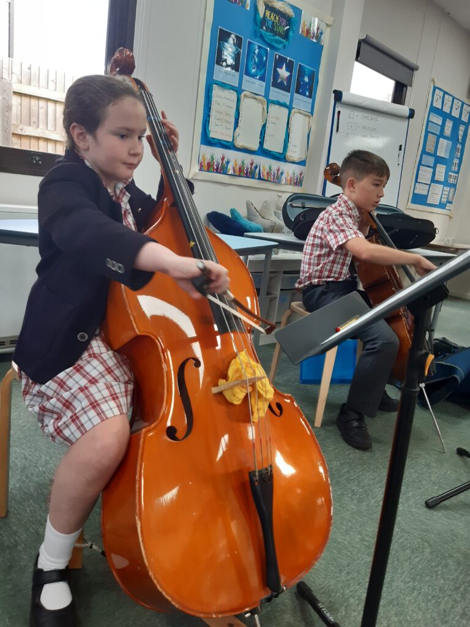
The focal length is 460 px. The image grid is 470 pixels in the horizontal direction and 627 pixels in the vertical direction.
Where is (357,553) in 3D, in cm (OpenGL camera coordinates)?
(31, -61, -118)

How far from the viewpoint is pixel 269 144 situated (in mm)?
3248

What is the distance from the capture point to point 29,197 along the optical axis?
2250 mm

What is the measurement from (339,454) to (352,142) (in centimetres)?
278

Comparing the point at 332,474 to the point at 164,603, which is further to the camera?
the point at 332,474

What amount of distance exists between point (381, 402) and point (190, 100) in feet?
6.55

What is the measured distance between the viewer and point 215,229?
9.64ft

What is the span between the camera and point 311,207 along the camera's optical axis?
248 cm

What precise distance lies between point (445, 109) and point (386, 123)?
1.31 metres

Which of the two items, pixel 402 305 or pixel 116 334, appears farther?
pixel 116 334

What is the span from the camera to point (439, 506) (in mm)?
1428

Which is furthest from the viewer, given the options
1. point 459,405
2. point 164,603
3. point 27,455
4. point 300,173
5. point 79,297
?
point 300,173

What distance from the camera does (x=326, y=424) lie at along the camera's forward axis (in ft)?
6.25

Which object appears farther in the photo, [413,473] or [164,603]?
[413,473]

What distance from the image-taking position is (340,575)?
1104mm

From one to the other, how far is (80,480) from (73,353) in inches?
8.8

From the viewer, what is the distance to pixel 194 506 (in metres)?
0.71

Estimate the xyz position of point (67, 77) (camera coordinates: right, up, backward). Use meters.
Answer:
(-0.85, 1.19, -2.35)

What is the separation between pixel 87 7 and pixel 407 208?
11.6 feet

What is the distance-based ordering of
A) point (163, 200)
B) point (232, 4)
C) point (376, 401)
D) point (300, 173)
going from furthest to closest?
1. point (300, 173)
2. point (232, 4)
3. point (376, 401)
4. point (163, 200)

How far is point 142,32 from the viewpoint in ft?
7.92

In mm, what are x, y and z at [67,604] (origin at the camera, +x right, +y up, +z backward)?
(-310, -539, -860)

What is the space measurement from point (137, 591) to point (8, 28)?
7.89 ft
